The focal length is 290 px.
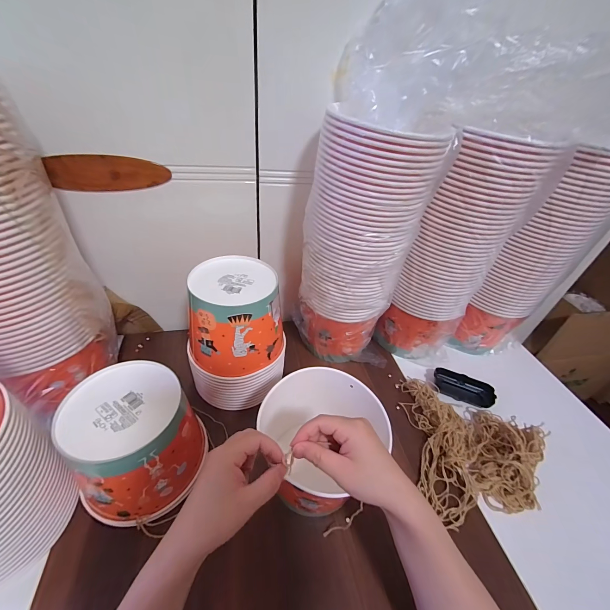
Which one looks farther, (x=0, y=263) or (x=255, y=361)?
(x=255, y=361)

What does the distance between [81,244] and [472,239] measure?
2.059ft

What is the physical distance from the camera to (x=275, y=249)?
577mm

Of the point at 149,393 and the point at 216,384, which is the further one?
the point at 216,384

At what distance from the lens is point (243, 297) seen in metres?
0.409

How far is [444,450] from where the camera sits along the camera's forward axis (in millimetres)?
465

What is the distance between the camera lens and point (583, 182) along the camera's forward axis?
403 millimetres

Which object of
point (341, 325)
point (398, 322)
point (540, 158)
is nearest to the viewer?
point (540, 158)

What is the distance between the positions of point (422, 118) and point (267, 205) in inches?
10.67

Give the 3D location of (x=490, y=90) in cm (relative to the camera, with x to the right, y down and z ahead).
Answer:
(22.0, -25.4, 34.2)

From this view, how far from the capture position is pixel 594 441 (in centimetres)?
57.1

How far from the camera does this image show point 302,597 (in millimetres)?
338

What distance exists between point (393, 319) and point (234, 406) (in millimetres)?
344

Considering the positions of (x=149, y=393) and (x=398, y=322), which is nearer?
(x=149, y=393)

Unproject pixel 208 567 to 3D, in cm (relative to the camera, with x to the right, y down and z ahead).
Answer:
(-11.5, 31.3, 34.4)

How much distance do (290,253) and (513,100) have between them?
0.399m

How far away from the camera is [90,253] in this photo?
1.646 feet

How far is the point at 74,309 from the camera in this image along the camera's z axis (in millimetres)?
386

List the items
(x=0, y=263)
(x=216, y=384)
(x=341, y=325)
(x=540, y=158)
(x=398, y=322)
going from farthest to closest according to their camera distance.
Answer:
1. (x=398, y=322)
2. (x=341, y=325)
3. (x=216, y=384)
4. (x=540, y=158)
5. (x=0, y=263)

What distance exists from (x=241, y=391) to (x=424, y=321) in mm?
357

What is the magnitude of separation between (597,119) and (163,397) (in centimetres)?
64.0

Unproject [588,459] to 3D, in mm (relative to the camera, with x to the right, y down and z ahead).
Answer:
(567, 309, 576)

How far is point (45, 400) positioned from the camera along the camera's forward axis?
0.401 m
